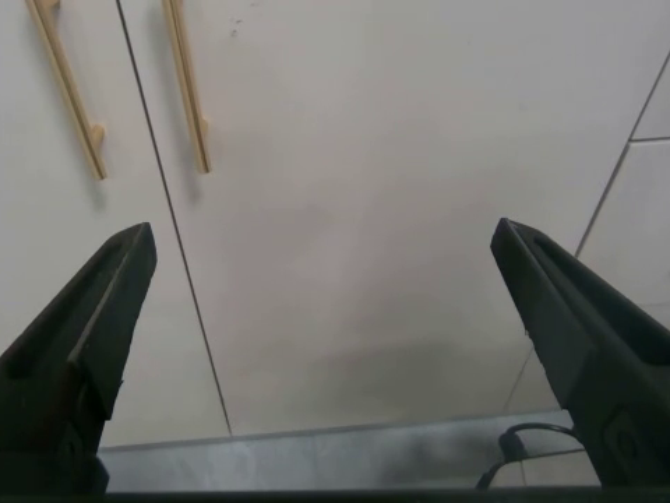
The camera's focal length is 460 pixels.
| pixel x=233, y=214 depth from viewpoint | 38.3 cm |
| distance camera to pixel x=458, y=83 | 34.0 cm |
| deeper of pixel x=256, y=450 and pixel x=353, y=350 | pixel x=256, y=450 |
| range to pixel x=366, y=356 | 55.9 cm |
